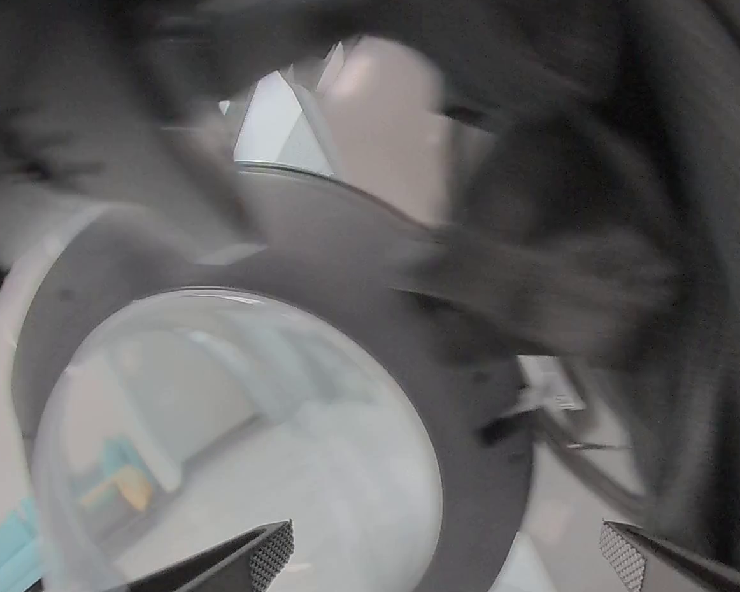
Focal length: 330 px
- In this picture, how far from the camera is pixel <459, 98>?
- Pixel <459, 98> sits about 18.8 cm away.
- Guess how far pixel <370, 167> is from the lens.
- Roughly 27.2 cm.
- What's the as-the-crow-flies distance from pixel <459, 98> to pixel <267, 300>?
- Estimated: 16.6 cm.
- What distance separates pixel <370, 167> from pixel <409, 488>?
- Around 24.6 cm, point to point.
